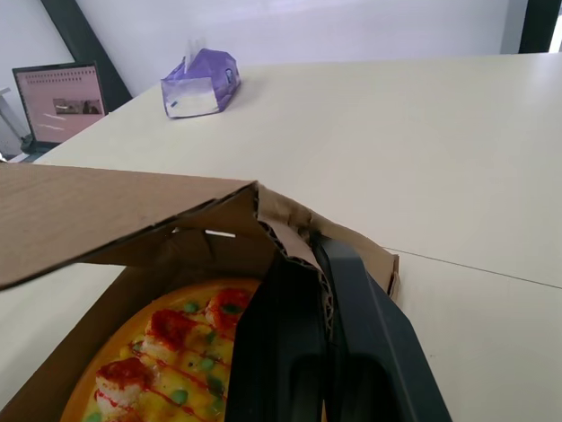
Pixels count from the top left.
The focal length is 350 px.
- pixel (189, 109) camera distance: 0.614 m
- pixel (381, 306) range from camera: 0.065 m
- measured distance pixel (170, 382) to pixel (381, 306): 0.206 m
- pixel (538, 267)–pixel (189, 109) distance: 0.546 m
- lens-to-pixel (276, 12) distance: 0.867 m
